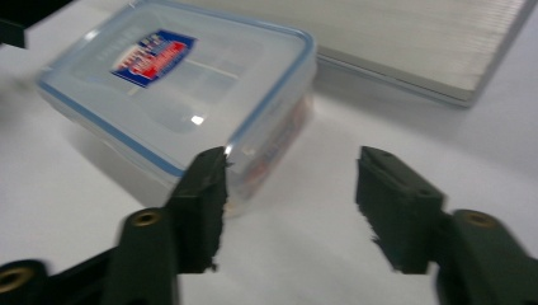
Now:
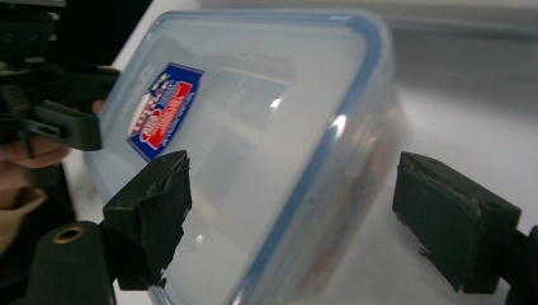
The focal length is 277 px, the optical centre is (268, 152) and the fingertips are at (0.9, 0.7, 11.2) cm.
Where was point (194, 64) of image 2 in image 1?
[186, 33]
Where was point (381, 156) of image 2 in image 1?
[299, 113]
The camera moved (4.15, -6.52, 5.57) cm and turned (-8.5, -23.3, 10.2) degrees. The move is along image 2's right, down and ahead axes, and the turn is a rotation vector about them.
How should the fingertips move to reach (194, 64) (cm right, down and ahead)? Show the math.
Same point in image 1: (186, 33)
Lens distortion: small
Corrected for the turn = (186, 33) rotated by (8.5, 23.3, -10.2) degrees = (275, -5)
Disparity in x = 275 − 194 = 81 px
Pixels from centre = 275 − 268 = 7 px
Depth = (focal length × move right − pixels from centre × move ahead) / disparity = (277 × 4.15 − 7 × 5.57) / 81 = (1149.55 − 38.99) / 81 = 1110.56 / 81 = 13.7 cm
Right of the camera = (x − centre x) × depth / focal length = (194 − 268) × 13.7 / 277 = -3.7 cm
Down from the camera = (y − centre y) × depth / focal length = (64 − 152) × 13.7 / 277 = -4.4 cm
Offset = (right, down, depth) − fingertips = (-3.7, -4.4, 13.7) − (0.9, 0.7, 11.2) = (-4.6, -5.1, 2.5) cm
Is that point where the fingertips would close? no
